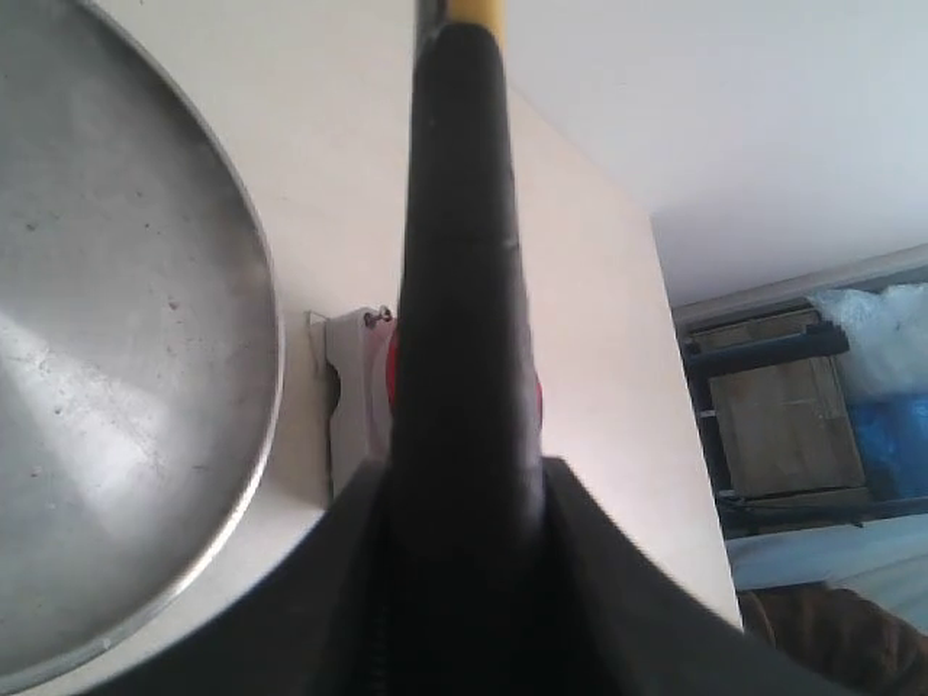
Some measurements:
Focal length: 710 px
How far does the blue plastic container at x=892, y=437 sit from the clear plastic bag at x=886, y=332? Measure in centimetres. 50.5 centimeters
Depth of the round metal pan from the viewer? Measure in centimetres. 23.3 centimeters
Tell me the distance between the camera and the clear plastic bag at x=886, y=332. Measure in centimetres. 353.0 centimeters
